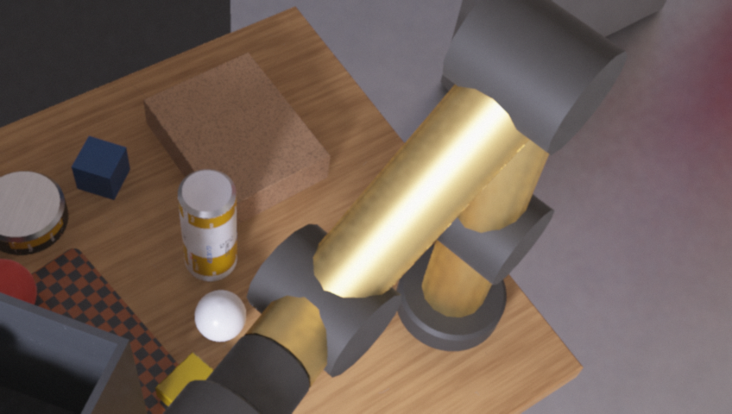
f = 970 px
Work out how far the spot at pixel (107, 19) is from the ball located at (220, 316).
About 21.9in.
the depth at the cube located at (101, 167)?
About 39.3in.
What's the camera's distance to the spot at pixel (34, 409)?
About 35.4in.
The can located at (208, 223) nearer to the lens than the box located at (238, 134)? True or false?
True.
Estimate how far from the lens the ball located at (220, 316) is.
About 36.3in.
